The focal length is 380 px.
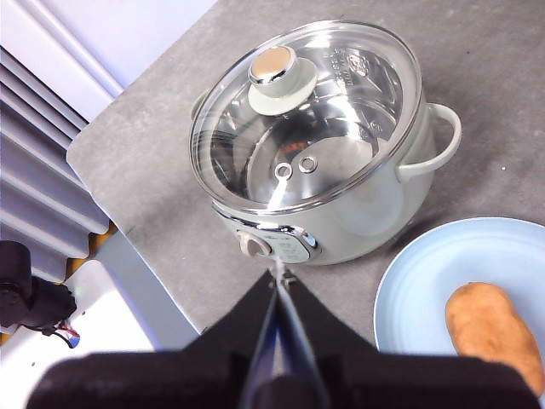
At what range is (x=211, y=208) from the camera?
0.538 metres

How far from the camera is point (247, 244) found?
1.173 ft

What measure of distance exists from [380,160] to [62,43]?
1260 mm

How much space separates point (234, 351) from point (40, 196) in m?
1.540

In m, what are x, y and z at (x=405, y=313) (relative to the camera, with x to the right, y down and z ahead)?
(0.119, 0.104, 0.362)

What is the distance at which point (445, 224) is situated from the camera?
0.374 m

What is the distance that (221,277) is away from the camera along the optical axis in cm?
47.5

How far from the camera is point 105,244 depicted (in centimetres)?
160.5

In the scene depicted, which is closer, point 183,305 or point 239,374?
point 239,374

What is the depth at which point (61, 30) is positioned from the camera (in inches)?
46.35

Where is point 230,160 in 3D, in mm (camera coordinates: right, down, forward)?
(-56, -49, 440)

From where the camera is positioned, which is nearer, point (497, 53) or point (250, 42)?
point (497, 53)

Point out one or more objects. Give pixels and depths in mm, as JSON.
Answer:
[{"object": "lid", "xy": [306, 119], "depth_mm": 487}]

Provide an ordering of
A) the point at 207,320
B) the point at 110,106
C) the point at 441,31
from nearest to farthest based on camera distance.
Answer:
the point at 207,320, the point at 441,31, the point at 110,106

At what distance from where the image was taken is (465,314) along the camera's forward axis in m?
0.304

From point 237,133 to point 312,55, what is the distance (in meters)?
0.123

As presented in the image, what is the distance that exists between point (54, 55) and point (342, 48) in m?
1.137

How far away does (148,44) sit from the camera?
53.80 inches
